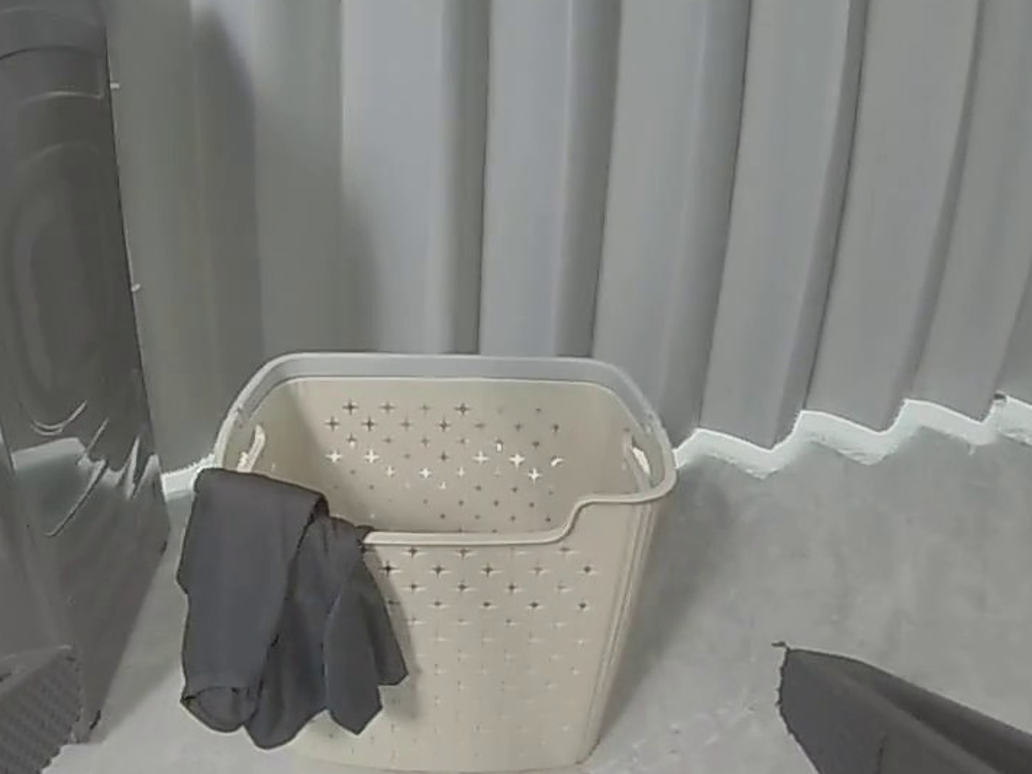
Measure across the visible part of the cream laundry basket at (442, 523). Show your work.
Real span ~ 42.5 cm
Endpoints: (437, 769), (447, 356)
Apparent span = sqrt((447 - 437)**2 + (769 - 356)**2) = 413 px
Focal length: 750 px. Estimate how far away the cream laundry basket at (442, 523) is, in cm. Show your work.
Distance = focal length * real span / apparent span = 750 * 42.5 / 413 = 77.2 cm
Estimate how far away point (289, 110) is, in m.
1.005
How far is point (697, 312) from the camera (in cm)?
113.8
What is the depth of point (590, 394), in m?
0.779
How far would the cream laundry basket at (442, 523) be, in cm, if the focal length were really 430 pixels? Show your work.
Distance = focal length * real span / apparent span = 430 * 42.5 / 413 = 44.2 cm
